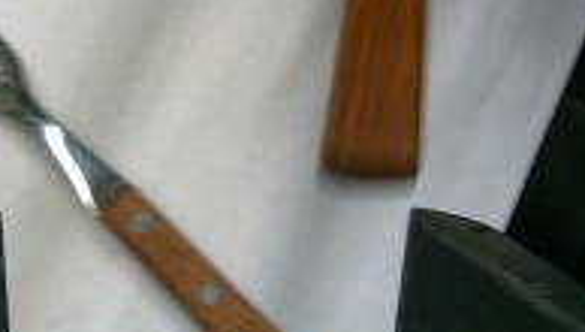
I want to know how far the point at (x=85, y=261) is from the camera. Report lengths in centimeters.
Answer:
17.9 cm
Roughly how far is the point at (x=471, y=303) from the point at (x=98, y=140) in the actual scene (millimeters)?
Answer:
133 mm
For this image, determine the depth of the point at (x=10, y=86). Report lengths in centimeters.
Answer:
18.3 cm
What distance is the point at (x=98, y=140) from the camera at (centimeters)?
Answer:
19.1 cm
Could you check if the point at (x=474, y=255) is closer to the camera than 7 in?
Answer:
Yes
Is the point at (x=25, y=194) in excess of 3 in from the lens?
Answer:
Yes
